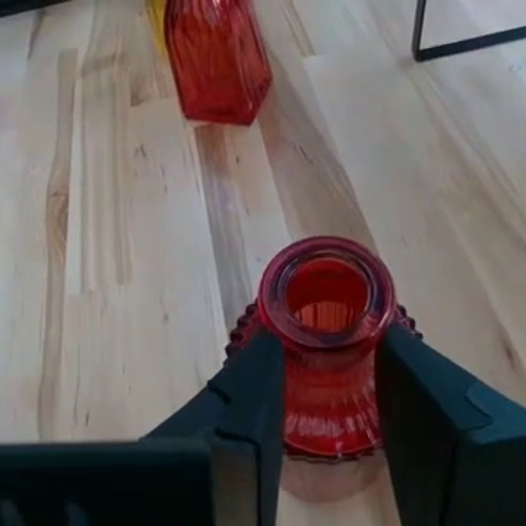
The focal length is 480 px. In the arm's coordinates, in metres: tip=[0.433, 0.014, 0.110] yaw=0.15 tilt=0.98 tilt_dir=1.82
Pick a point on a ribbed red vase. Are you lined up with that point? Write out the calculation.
Ribbed red vase: at (322, 351)
Spot straight below the gripper: (330, 343)
Offset right in the picture ≈ -0.002 m
Offset up in the picture ≈ -0.006 m
Picture right, in the arm's axes = (cos(yaw), sin(yaw)) = (cos(0.15), sin(0.15)) = (0.989, 0.149)
Picture up, in the arm's axes = (-sin(yaw), cos(yaw)) = (-0.149, 0.989)
Move = offset right * picture right + offset up * picture up = -0.002 * (0.989, 0.149) + (-0.006) * (-0.149, 0.989) = (-0.001, -0.006) m
New position = tip + move = (0.433, 0.014) + (-0.001, -0.006) = (0.432, 0.008) m
Length of the move = sqrt((-0.001)^2 + (-0.006)^2) = 0.006 m
Lined up (within 0.02 m)? 0.006 < 0.02, so yes
